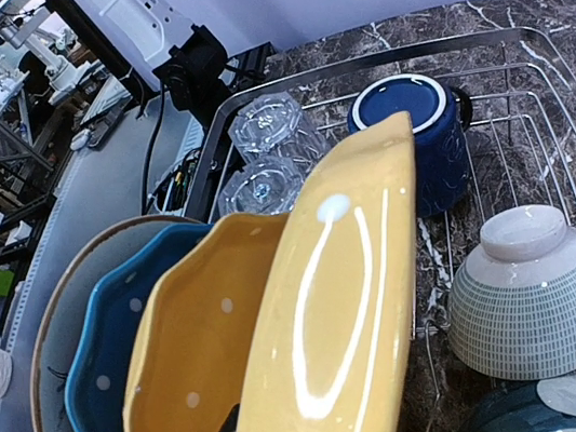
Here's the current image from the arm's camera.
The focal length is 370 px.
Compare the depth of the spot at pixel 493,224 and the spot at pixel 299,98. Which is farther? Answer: the spot at pixel 299,98
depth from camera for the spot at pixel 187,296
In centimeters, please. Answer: 14 cm
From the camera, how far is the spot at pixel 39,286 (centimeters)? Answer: 55 cm
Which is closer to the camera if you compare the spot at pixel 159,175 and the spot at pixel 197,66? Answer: the spot at pixel 197,66
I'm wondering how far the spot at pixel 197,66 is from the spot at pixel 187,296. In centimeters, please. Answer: 35 cm
